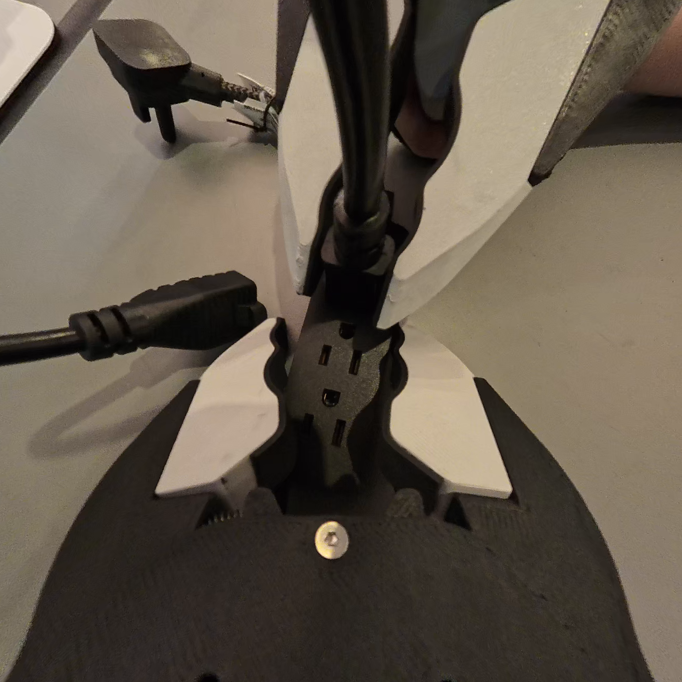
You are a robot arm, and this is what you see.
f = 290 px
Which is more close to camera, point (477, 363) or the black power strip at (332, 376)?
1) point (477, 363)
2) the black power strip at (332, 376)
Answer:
2
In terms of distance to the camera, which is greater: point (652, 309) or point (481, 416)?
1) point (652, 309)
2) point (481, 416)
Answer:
1
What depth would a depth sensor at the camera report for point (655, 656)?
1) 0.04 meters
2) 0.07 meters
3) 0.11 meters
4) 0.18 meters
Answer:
3
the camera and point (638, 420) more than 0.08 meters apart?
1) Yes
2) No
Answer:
1
